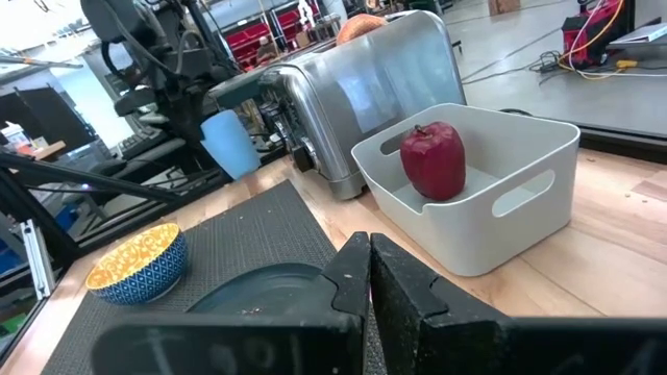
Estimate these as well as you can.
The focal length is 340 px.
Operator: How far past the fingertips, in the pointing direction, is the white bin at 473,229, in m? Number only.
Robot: 0.123
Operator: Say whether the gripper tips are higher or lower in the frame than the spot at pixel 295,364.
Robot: higher
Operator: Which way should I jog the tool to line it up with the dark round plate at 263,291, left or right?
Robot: left
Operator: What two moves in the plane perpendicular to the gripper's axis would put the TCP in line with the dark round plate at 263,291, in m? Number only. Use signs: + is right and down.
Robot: [-0.087, +0.160]
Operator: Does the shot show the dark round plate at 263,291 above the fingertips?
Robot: no
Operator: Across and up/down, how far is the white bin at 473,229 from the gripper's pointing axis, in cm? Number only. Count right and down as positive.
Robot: [+8.8, +5.7]
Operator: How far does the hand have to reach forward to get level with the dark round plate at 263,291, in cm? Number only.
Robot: 18.6
